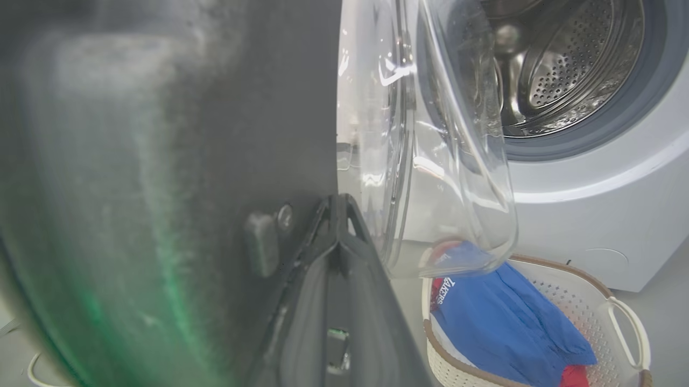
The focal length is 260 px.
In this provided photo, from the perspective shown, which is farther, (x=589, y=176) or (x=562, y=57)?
(x=562, y=57)

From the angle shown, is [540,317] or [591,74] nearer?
[540,317]

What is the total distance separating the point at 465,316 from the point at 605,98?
428mm

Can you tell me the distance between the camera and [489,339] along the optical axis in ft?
1.39

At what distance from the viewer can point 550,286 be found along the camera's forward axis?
0.49 m

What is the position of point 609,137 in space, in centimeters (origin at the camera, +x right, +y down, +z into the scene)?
(43.7, -7.9, 41.4)

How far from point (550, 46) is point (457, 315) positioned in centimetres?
71.7

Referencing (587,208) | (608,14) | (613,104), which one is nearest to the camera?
(613,104)

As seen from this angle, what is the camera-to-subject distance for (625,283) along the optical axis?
52.8cm

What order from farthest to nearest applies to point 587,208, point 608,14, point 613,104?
point 608,14 > point 587,208 > point 613,104

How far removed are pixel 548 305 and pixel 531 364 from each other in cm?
10.2

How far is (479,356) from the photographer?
42.1cm

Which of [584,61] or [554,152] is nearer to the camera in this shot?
[554,152]

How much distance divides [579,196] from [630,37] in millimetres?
464

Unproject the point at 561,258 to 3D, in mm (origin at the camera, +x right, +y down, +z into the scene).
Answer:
(464, 155, 543)

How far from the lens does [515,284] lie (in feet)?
1.53

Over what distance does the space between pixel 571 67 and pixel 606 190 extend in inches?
16.76

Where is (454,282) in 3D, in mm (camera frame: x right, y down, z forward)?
(206, 180, 484)

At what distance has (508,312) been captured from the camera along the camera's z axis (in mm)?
438

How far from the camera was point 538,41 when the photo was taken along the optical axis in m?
0.67

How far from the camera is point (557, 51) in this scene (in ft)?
2.19

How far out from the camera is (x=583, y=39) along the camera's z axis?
0.64 metres

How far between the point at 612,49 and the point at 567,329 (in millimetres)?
682
